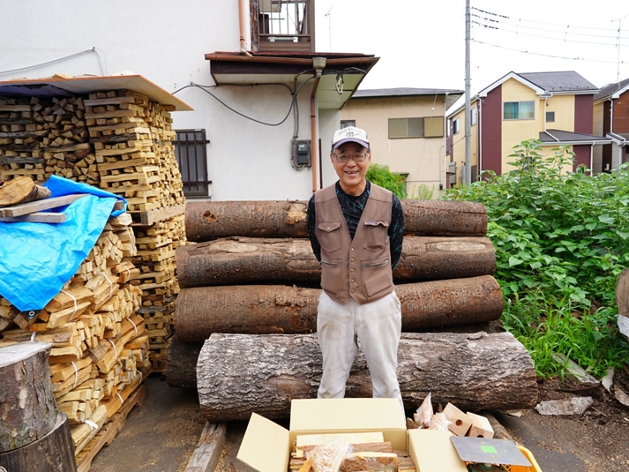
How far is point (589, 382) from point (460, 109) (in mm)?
26450

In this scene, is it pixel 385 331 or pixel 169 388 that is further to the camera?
pixel 169 388

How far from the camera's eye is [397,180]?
18.1m

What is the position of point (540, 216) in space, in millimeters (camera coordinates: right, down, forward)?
(3232, -277, 6353)

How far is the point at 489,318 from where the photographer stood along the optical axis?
4.57 meters

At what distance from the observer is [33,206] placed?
3387mm

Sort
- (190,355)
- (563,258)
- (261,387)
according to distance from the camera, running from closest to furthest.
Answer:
1. (261,387)
2. (190,355)
3. (563,258)

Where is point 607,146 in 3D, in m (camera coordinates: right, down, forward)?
(17.34, -5.32, 26.25)

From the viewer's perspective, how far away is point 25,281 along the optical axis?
3.06m

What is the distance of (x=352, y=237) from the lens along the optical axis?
2972mm

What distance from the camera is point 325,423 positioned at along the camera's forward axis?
7.47 ft

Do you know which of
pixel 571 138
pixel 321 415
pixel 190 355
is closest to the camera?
pixel 321 415

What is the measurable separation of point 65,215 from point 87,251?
0.32m

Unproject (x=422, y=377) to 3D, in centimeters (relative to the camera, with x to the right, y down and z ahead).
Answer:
(91, 119, 375)

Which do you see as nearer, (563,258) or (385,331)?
(385,331)

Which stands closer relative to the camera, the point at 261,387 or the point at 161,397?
the point at 261,387

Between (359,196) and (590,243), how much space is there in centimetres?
435

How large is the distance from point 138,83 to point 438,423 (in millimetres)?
4197

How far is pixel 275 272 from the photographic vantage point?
4.50 metres

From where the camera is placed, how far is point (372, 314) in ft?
9.79

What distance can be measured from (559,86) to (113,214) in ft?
88.6

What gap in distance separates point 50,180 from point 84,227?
0.72 meters

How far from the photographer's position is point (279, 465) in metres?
2.02
